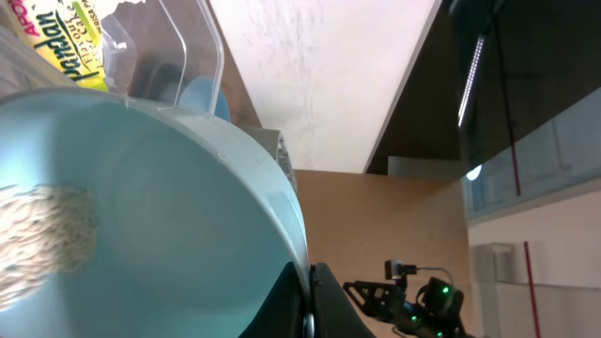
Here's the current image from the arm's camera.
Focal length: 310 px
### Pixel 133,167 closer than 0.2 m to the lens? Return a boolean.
True

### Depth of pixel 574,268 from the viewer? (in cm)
205.4 cm.

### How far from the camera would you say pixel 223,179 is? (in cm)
12.3 cm.

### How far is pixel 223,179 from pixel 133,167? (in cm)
4.2 cm.

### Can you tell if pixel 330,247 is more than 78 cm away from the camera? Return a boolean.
True

